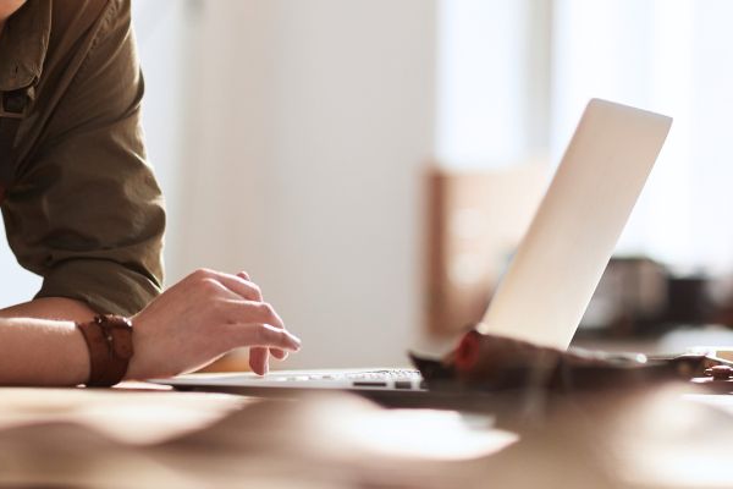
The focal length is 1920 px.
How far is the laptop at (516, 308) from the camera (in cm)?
142.8
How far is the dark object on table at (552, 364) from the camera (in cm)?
112.9
